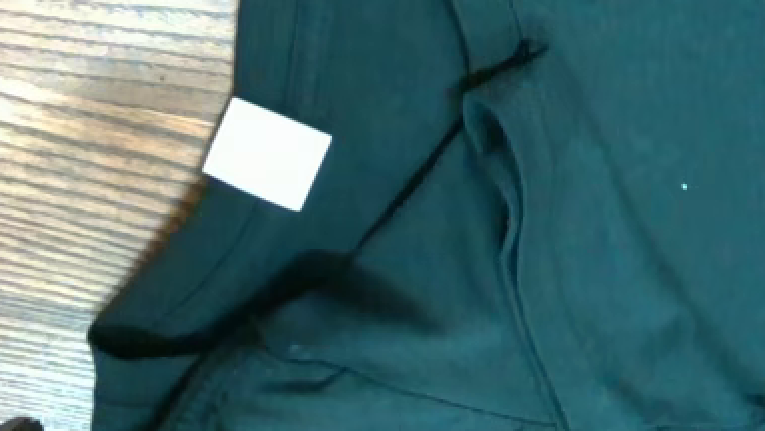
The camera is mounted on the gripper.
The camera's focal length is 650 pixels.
**Pushing the black fabric at (639, 241) from its right side in the image, would it travel toward the middle or the edge of the photo?**
the middle

**To slide the black fabric at (639, 241) to the horizontal centre of the photo, which way should it move, right or left?**
left

